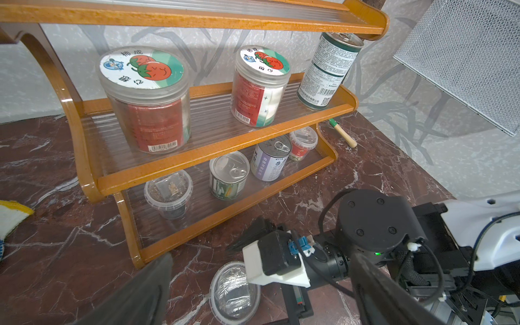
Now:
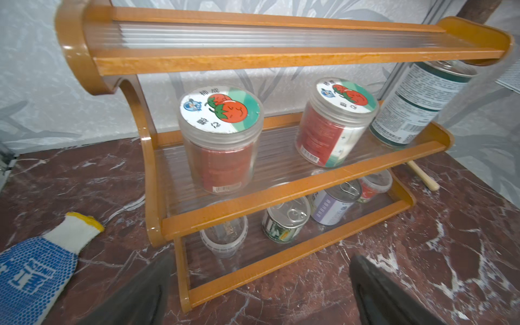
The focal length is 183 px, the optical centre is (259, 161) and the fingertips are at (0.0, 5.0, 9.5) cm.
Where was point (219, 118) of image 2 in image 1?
[141, 76]
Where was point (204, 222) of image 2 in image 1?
[141, 176]
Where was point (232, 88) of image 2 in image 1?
[156, 50]
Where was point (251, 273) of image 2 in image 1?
[200, 226]
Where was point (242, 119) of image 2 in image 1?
[165, 77]
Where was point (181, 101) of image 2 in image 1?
[101, 61]
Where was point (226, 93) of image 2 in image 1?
[150, 54]
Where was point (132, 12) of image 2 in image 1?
out of view
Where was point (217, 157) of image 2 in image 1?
[145, 113]
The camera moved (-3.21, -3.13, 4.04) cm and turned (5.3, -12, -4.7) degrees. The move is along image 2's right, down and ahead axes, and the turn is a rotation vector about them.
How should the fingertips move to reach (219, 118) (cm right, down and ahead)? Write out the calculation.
Match in image 1: (141, 76)
Lens distortion: small, but non-square pixels can throw off triangulation
Estimated depth ≈ 16.6 cm
Right of the camera ≈ -3.6 cm
Down from the camera ≈ -3.7 cm
Offset = (right, down, depth) − fingertips = (-3.6, -3.7, 16.6) − (0.0, 5.0, 9.5) = (-3.6, -8.7, 7.1) cm
Between the fingers? no
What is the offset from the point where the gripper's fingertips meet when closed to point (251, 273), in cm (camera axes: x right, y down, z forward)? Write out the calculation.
Match in image 1: (200, 226)
Lens distortion: small, but non-square pixels can throw off triangulation
Estimated depth ≈ 28.4 cm
Right of the camera ≈ -1.2 cm
Down from the camera ≈ 16.2 cm
Offset = (right, down, depth) − fingertips = (-1.2, 16.2, 28.4) − (0.0, 5.0, 9.5) = (-1.2, 11.2, 18.9) cm
Between the fingers? no
